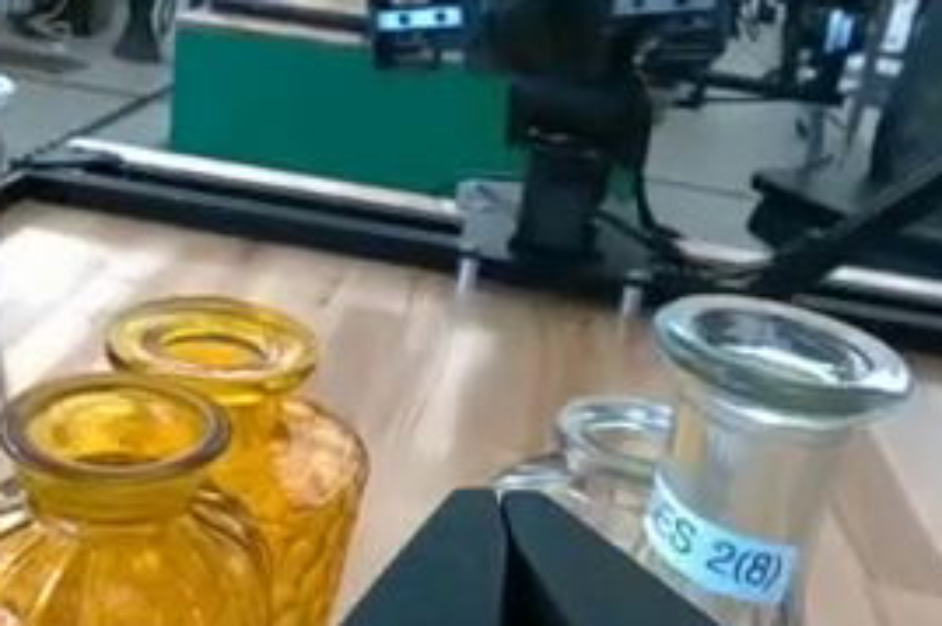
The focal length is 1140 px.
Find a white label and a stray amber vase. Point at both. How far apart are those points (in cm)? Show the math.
White label: pixel (737, 564), depth ≈ 15.3 cm
Stray amber vase: pixel (232, 347), depth ≈ 24.0 cm
Gap across the image ≈ 8.6 cm
Depth gap = 24.0 - 15.3 = 8.7 cm
Straight-line distance = √(gap across the image² + depth gap²) = √(8.6² + 8.7²) = 12.2 cm
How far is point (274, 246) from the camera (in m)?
0.767
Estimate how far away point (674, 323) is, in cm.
15.2
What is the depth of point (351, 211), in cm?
81.5
